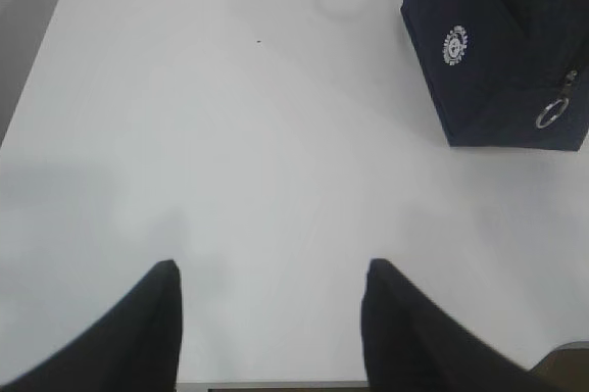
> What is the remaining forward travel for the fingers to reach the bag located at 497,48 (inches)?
About 10.2 in, forward only.
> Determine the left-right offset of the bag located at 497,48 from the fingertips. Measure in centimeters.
15.9 cm to the right, approximately.
